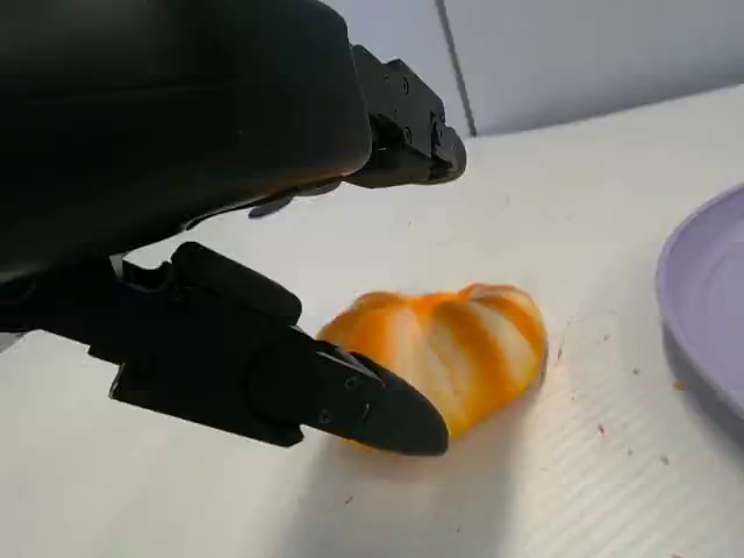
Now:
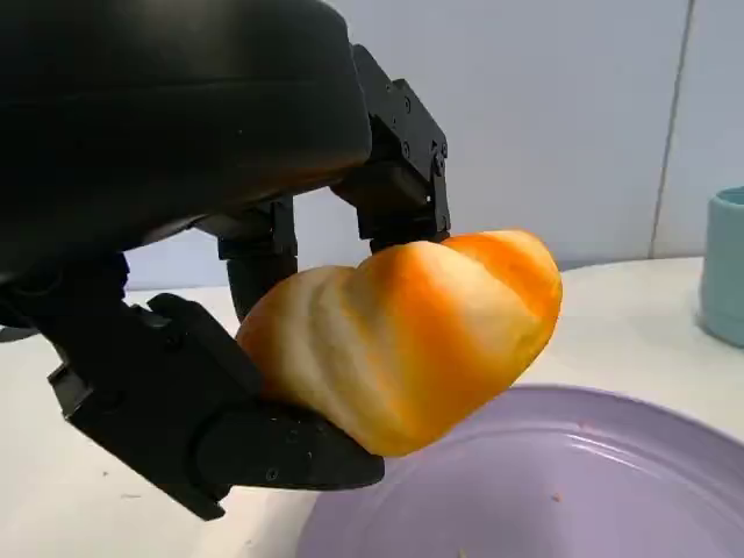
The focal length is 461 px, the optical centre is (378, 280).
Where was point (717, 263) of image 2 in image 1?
out of view
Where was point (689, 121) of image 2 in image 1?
out of view
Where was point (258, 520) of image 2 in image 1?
[576, 319]
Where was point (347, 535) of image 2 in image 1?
[691, 319]
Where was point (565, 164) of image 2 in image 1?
out of view
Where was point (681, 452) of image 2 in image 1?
out of view
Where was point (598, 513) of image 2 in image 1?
out of view
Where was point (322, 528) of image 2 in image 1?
[671, 308]
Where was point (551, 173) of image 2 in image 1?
out of view
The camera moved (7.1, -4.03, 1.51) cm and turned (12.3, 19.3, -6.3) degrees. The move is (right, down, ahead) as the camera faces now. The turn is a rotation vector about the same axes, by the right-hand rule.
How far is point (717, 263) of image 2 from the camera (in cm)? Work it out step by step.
In image 1: out of view, so can't triangulate
Depth ≈ 29.6 cm
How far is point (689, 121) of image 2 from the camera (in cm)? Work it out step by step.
In image 1: out of view, so can't triangulate
Depth ≈ 37.7 cm
